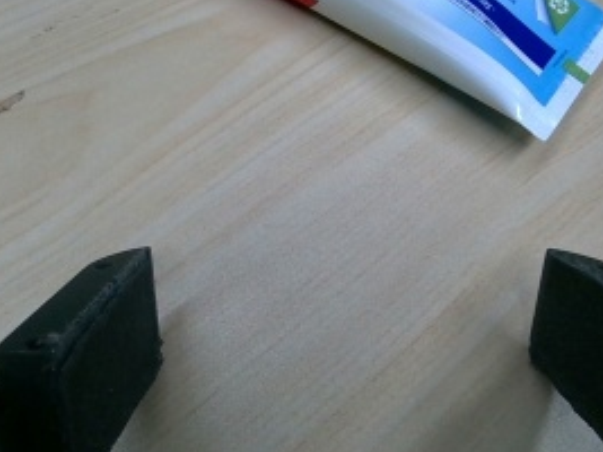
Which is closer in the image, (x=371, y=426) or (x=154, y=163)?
(x=371, y=426)

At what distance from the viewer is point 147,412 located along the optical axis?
0.097 m

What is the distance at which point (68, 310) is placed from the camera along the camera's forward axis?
67 mm

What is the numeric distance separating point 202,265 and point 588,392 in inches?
3.13

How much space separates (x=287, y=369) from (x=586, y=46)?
0.122 metres

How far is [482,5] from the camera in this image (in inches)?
5.40

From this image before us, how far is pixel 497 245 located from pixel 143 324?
0.082 meters

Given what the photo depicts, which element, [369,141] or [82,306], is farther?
[369,141]

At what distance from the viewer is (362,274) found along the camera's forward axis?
112mm

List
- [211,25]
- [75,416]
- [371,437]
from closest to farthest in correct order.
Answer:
1. [75,416]
2. [371,437]
3. [211,25]

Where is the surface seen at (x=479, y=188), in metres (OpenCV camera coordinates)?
(0.045, -0.009, 0.124)

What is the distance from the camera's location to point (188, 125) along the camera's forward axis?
0.133 meters

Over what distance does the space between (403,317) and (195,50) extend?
9.9 cm

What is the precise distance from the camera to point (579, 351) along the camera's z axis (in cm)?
7.8

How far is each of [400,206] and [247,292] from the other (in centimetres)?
4.3

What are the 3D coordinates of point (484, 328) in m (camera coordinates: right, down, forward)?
(0.040, 0.022, 0.106)

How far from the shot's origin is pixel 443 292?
0.361 feet

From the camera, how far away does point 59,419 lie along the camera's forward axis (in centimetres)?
5.9

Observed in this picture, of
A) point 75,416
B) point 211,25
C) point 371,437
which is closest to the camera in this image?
point 75,416

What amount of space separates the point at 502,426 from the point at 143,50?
13.7cm

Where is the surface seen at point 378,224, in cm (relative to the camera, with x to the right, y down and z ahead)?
(1.9, 0.0, 11.9)

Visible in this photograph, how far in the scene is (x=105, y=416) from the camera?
69 mm

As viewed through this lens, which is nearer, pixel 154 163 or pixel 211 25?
pixel 154 163
